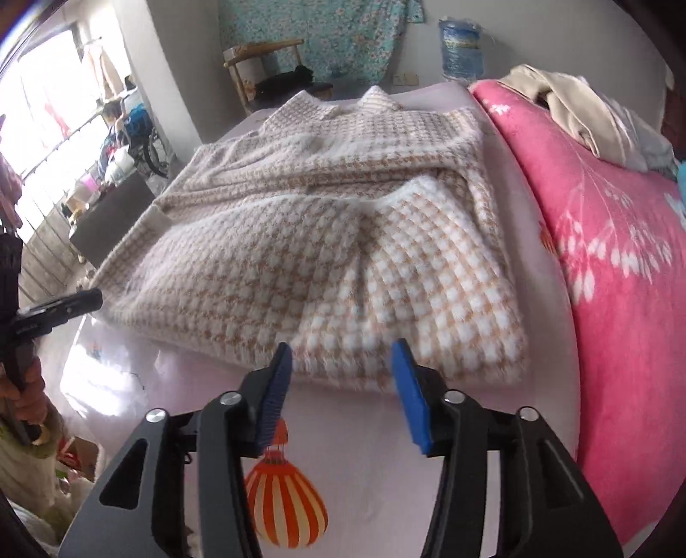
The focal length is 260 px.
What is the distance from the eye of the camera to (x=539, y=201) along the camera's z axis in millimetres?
214

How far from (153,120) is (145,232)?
5.782 feet

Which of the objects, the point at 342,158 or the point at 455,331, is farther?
the point at 342,158

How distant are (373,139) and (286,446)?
0.304 m

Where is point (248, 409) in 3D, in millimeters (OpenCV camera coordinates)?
(-29, 40, 74)

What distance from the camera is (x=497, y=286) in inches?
5.20

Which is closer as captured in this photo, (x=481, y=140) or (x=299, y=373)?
(x=299, y=373)

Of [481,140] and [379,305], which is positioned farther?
[481,140]

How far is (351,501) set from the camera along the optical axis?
11.7cm

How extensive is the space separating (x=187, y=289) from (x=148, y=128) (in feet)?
6.846

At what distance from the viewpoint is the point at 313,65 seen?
1.317m

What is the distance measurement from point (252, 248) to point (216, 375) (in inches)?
4.04

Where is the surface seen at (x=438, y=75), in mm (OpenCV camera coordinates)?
(641, -1360, 1243)

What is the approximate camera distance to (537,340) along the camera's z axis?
5.36 inches

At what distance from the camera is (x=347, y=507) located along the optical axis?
115mm

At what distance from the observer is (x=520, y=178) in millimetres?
225

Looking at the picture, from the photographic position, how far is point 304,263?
0.582ft
